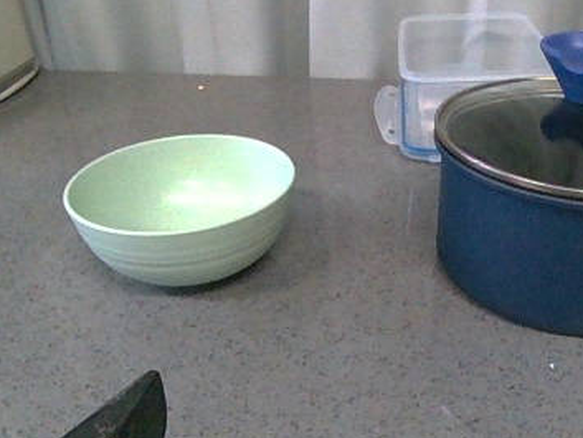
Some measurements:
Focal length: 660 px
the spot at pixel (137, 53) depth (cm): 79.9
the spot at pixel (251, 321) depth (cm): 36.3
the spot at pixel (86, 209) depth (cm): 39.9
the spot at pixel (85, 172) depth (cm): 41.3
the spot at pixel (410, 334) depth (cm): 34.4
